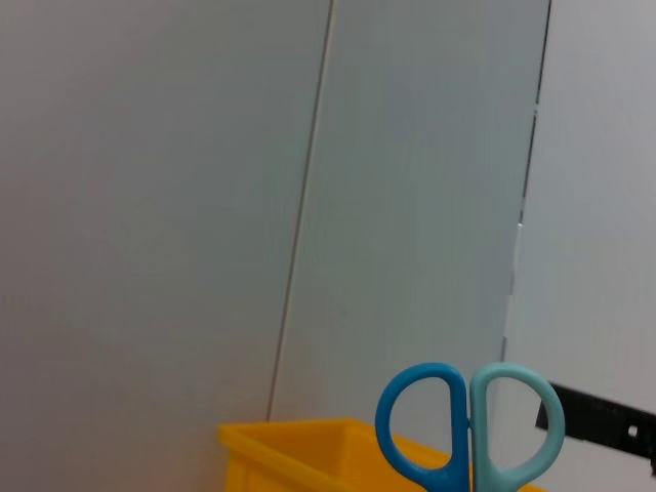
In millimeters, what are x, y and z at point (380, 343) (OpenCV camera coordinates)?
(59, 95, 616)

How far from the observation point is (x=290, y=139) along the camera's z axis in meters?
0.499

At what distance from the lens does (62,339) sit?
15.09 inches

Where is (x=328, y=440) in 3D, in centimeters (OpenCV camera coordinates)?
(0.6, 15.9, 51.9)

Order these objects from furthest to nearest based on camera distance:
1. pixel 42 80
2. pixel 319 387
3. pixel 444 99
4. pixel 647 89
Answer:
pixel 647 89 → pixel 444 99 → pixel 319 387 → pixel 42 80

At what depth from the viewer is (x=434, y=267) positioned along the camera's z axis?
67.1cm

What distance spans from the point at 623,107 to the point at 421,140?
11.39 inches

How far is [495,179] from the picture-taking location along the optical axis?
0.746 meters

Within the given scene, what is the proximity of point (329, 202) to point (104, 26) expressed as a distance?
231 millimetres

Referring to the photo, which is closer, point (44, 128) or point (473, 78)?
point (44, 128)

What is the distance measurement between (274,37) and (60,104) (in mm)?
176

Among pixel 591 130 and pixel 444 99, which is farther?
pixel 591 130

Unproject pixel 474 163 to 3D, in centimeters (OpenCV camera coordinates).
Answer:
(17.2, -9.6, 70.4)

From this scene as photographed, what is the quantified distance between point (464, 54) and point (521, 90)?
0.136m

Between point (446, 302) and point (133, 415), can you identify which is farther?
point (446, 302)

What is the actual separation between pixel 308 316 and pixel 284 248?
68mm

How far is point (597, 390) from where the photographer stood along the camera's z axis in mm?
723

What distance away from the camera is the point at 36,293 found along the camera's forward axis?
1.213 feet

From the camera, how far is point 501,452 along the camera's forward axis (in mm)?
784

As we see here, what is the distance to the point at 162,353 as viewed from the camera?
1.430 feet

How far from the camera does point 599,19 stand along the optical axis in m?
0.772

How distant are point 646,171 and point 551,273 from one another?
0.157 m

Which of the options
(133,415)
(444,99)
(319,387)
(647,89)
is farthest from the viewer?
(647,89)
